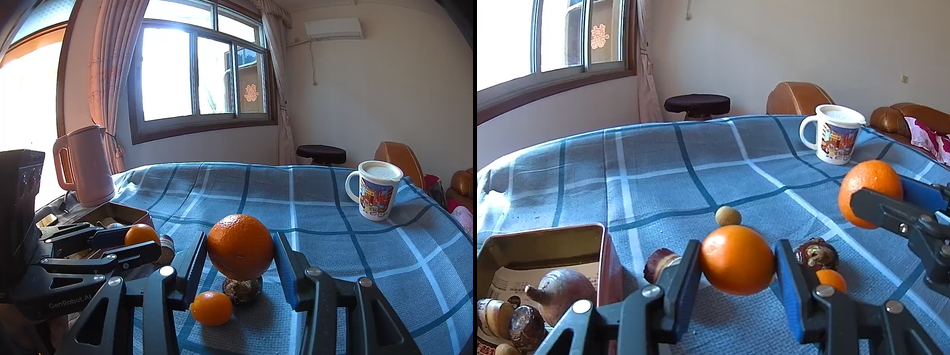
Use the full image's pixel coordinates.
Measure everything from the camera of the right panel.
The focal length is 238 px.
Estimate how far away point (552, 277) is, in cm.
11.7
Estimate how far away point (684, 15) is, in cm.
196.4
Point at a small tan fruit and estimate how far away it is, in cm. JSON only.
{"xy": [727, 215], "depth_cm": 24.8}
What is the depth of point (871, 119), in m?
2.311
